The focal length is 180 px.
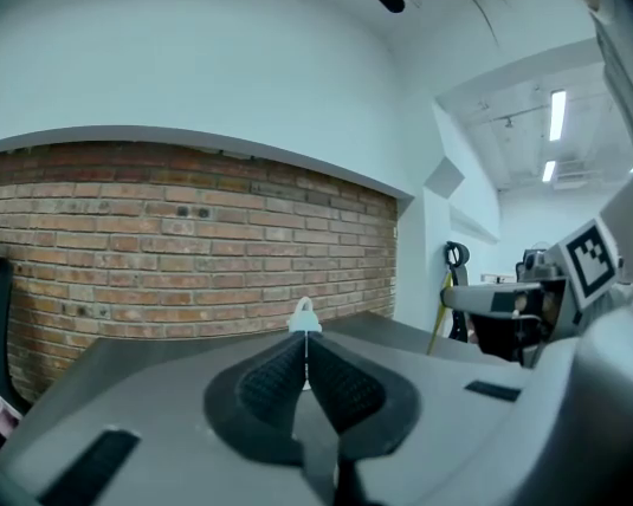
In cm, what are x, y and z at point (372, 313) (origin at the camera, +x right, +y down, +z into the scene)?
(28.7, 31.5, 88.3)

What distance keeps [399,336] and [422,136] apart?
3.548 ft

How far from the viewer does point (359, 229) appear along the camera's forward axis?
893 millimetres

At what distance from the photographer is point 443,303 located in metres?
0.177

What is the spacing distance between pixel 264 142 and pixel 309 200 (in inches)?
12.04

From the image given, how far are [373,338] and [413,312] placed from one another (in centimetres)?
50.1

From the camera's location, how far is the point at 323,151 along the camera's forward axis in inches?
24.24

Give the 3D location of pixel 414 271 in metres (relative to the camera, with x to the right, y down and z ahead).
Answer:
(0.568, 0.109, 0.968)

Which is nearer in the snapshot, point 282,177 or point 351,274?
point 282,177

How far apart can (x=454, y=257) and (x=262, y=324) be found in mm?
1157

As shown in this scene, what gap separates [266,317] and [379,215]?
783mm

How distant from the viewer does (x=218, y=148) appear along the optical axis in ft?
1.622

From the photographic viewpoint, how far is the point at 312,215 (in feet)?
2.466

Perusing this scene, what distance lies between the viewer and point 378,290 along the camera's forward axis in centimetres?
97.8

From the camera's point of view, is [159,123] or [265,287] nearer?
[159,123]

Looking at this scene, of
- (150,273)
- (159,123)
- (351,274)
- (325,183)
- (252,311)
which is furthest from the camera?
(351,274)

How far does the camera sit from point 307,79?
1.867ft

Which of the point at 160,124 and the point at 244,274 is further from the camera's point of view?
the point at 244,274

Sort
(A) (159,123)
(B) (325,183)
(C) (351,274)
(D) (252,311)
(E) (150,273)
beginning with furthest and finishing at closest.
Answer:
(C) (351,274), (B) (325,183), (D) (252,311), (E) (150,273), (A) (159,123)

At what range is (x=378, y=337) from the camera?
2.046 feet

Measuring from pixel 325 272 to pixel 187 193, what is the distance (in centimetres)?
62.4

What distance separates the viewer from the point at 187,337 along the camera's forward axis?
1.631 feet

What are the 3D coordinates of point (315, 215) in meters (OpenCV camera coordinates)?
(-0.005, -0.161, 0.757)
